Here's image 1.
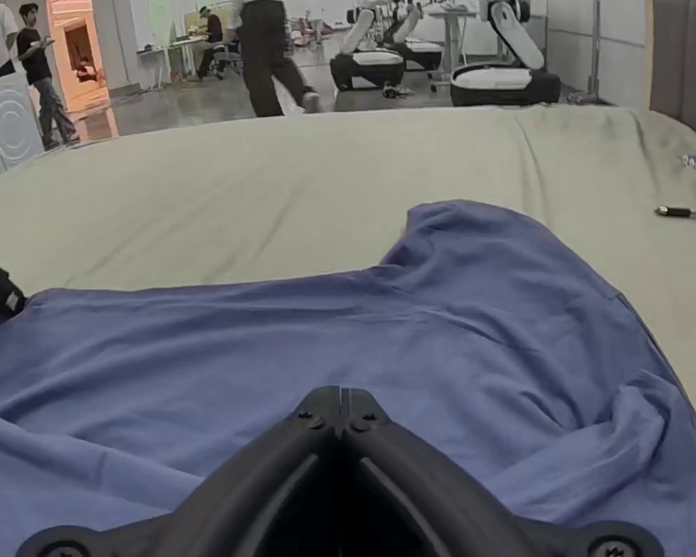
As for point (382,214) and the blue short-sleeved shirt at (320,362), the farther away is point (382,214).
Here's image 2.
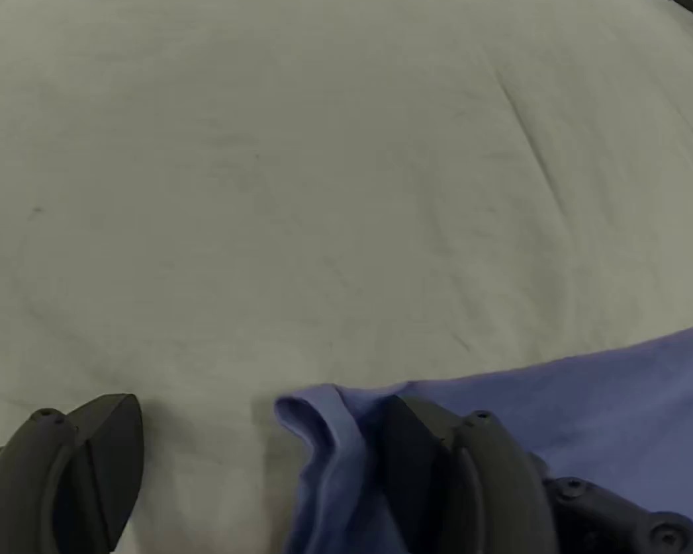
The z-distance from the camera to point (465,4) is 22.1 cm.
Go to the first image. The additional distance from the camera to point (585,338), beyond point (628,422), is 6.8 cm.
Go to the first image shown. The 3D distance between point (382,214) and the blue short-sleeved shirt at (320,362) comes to 23.7 cm.
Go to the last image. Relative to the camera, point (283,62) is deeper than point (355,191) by 2.7 cm.
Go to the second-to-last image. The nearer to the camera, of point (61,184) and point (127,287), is point (127,287).
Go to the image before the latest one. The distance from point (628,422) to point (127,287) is 43.5 cm.
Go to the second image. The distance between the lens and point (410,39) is 18.5 cm.
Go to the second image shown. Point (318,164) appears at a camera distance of 13.8 cm.
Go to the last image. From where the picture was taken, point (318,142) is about 14.3 cm away.
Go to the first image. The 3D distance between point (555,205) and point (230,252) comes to 38.7 cm.
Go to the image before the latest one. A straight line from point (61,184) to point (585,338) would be 94.9 cm long.
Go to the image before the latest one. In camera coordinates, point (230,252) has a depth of 41.5 cm.
